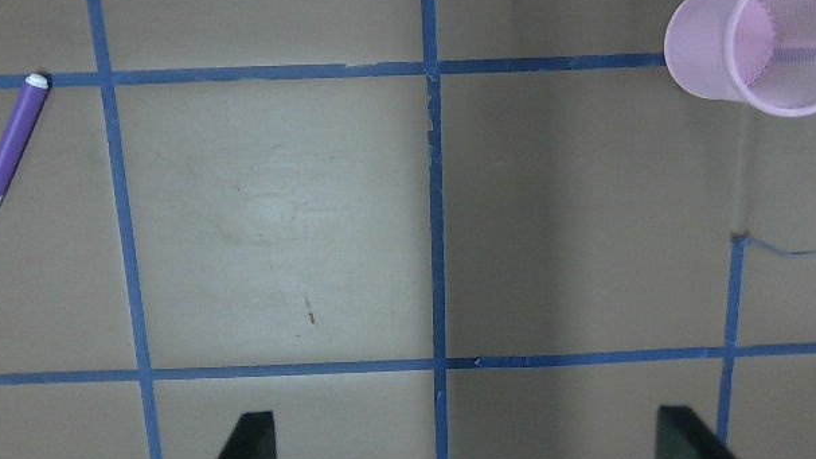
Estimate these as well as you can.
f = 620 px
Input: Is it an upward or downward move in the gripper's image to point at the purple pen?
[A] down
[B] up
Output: [B] up
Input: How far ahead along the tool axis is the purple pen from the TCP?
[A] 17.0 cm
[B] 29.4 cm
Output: [B] 29.4 cm
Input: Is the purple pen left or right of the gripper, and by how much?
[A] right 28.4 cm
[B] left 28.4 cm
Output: [B] left 28.4 cm
